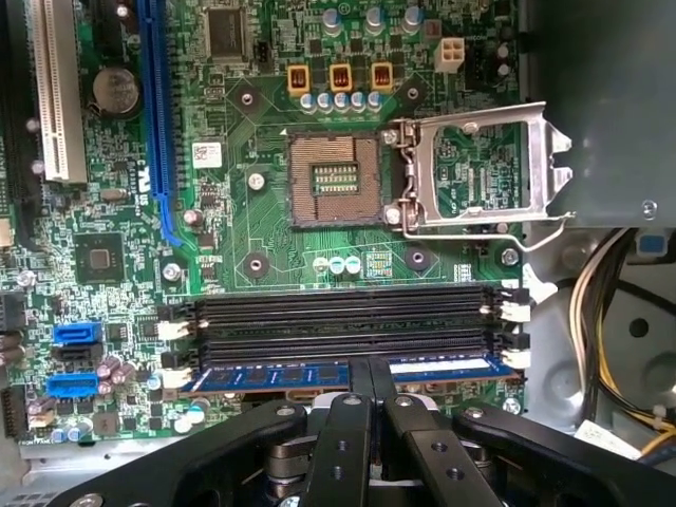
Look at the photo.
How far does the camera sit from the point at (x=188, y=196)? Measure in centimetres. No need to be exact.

19 cm

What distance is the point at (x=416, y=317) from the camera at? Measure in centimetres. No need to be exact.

19 cm

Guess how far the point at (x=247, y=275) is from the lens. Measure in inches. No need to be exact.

8 in

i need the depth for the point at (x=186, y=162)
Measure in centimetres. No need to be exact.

19 cm

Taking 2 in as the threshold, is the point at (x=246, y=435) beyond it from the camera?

yes

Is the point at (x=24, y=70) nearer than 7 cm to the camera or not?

no

